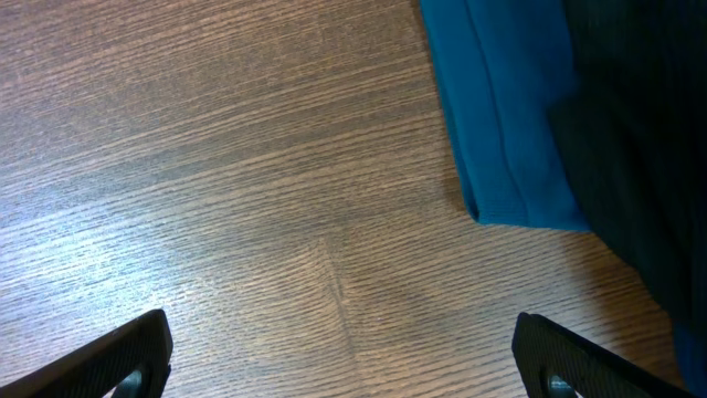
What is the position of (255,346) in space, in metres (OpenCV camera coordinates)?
(-0.044, 0.069, 0.165)

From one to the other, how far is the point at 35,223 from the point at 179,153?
0.077m

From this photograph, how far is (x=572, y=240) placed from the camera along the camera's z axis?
163mm

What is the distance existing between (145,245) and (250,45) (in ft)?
0.348

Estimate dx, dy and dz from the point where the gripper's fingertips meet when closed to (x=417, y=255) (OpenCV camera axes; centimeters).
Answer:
(3.1, -0.8, 7.0)

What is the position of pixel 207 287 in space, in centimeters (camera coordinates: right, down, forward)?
(-6.6, 4.2, 16.6)

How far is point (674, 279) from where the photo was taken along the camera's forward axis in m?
0.133

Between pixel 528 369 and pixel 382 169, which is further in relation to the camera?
pixel 382 169

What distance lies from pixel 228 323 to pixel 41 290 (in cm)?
9.0

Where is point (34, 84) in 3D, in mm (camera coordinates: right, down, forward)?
(-150, -54, 169)

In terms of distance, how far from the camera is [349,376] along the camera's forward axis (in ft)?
0.537

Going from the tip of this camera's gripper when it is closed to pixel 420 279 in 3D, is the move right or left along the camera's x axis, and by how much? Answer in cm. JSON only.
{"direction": "right", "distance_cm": 3.2}

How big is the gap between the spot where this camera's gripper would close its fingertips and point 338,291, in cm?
7.1

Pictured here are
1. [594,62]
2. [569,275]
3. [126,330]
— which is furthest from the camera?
[569,275]

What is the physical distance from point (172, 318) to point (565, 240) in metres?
0.185

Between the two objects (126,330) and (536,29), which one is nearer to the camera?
(126,330)

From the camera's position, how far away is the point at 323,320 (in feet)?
0.540

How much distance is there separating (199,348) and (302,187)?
8.9cm

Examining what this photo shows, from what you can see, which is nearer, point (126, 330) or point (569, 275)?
point (126, 330)

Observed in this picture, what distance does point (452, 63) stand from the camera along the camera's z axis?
0.158m

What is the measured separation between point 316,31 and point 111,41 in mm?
98

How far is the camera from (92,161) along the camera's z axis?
16.8 centimetres

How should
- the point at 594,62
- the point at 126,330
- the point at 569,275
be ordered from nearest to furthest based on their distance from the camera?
1. the point at 126,330
2. the point at 594,62
3. the point at 569,275

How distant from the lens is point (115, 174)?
16.8 centimetres

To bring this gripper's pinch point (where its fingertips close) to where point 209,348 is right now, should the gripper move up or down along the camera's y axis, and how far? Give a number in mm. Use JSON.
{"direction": "down", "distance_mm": 35}

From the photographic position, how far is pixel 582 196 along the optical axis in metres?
0.150

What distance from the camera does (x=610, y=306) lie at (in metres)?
0.162
